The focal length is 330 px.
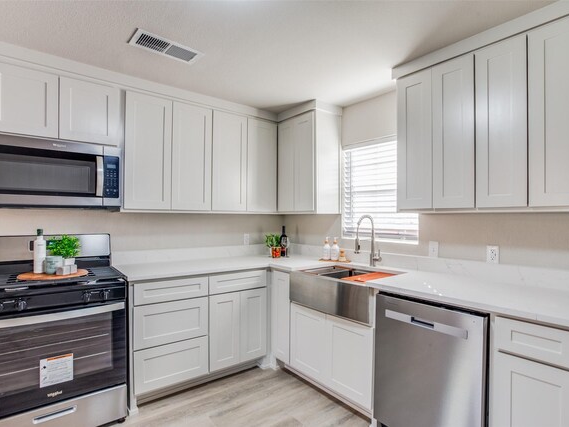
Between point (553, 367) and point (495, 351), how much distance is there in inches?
8.5

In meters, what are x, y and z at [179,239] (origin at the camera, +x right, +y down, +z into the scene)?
(-0.98, 0.24, 3.09)

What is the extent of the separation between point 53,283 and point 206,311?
39.9 inches

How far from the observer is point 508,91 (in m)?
1.83

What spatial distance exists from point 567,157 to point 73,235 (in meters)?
3.12

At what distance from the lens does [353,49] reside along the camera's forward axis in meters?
2.11

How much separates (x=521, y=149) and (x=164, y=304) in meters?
2.41

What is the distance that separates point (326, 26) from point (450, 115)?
943 millimetres

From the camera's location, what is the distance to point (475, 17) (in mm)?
1784

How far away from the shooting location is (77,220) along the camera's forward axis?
2.57 m

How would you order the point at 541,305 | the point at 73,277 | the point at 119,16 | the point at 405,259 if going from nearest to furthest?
the point at 541,305, the point at 119,16, the point at 73,277, the point at 405,259

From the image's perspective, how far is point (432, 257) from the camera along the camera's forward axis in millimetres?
2462

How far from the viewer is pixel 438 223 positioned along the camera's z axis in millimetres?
2450

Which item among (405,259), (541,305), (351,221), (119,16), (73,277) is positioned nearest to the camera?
(541,305)

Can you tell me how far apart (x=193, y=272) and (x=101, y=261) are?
0.76 meters

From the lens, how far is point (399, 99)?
238 centimetres

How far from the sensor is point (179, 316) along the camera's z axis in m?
2.41

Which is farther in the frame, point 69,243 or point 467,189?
point 69,243

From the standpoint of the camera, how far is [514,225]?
2.06 metres

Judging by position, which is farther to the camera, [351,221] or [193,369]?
[351,221]

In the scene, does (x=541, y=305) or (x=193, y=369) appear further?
(x=193, y=369)

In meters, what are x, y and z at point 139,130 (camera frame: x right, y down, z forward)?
(-1.13, -0.65, 2.59)

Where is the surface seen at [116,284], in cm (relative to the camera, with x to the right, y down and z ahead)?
(-107, 45, 212)
